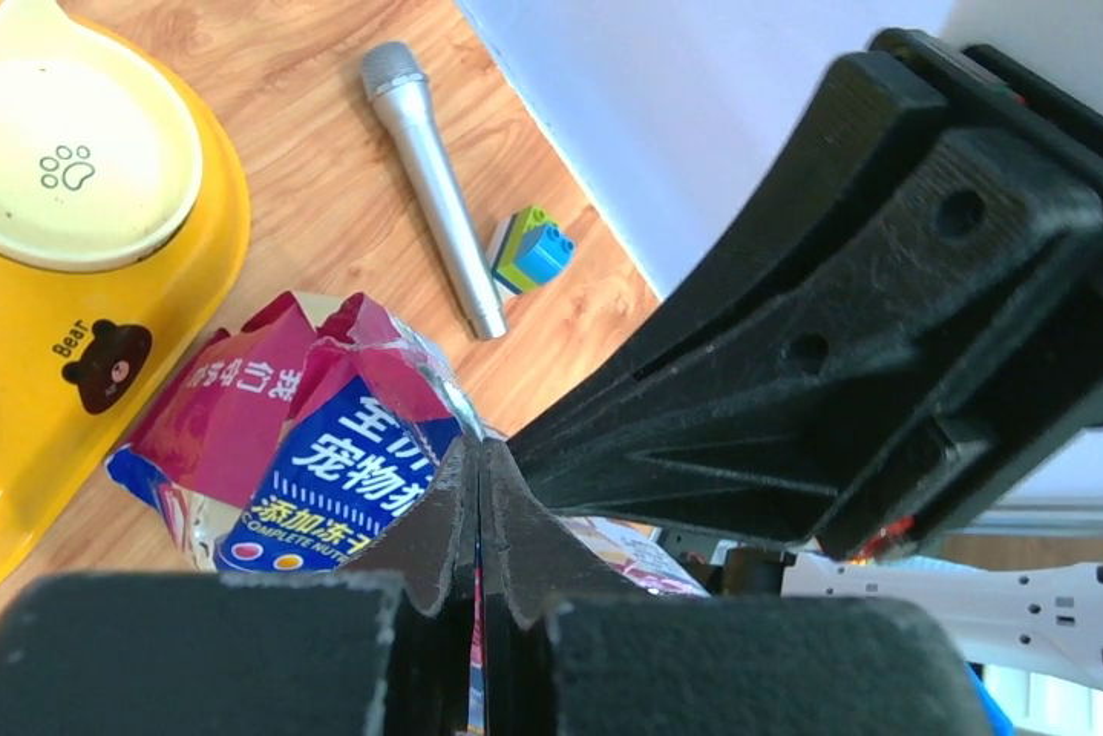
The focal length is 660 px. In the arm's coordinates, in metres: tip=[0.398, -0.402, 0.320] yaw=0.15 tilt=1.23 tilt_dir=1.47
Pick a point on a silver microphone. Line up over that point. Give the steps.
Silver microphone: at (394, 80)
Spot straight below the gripper: (309, 483)
Offset right in the image ≈ 0.098 m
Offset up in the image ≈ 0.305 m
Image right, in the arm's axes = (cos(yaw), sin(yaw)) = (cos(0.15), sin(0.15)) = (0.989, 0.149)
Image up, in the arm's axes = (-sin(yaw), cos(yaw)) = (-0.149, 0.989)
Move = offset right * image right + offset up * image up = 0.098 * (0.989, 0.149) + 0.305 * (-0.149, 0.989) = (0.051, 0.316) m
Goal = tip + move = (0.398, -0.402) + (0.051, 0.316) = (0.449, -0.086) m
Length of the move = sqrt(0.051^2 + 0.316^2) = 0.320 m
Already lined up (within 0.02 m)? 0.320 >= 0.02, so no
